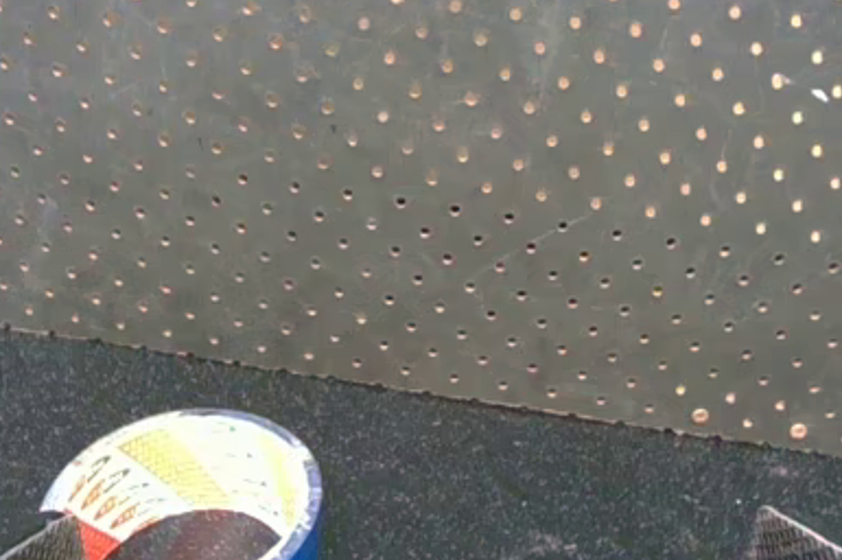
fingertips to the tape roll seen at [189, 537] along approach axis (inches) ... 5.2
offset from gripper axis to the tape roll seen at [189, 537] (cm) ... 9.4 to the left, then 14.4 down
